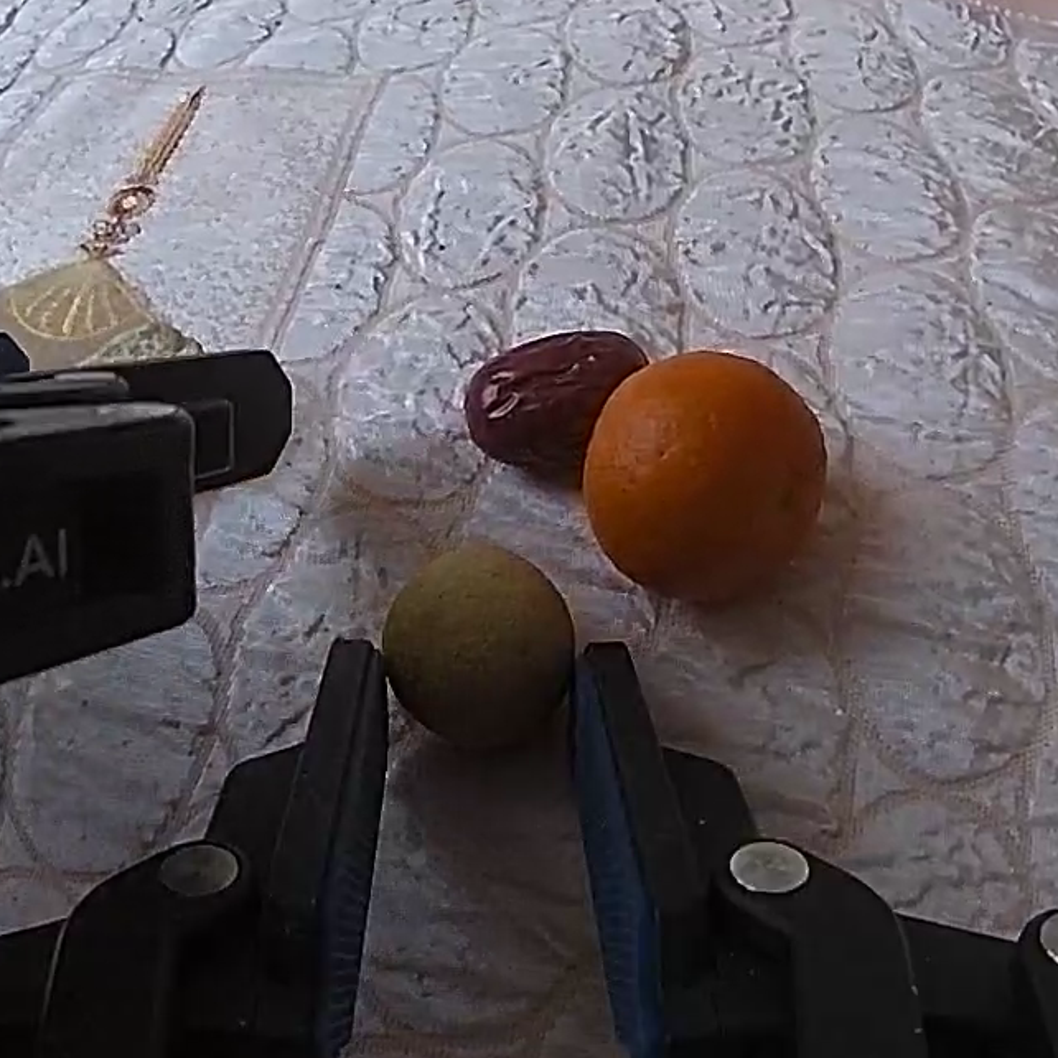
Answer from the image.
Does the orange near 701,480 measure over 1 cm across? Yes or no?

Yes

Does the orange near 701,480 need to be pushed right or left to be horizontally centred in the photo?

Left

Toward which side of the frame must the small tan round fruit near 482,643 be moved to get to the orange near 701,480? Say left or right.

Right

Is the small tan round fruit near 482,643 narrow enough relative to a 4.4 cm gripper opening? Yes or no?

Yes

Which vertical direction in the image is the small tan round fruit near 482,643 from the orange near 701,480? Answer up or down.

Down

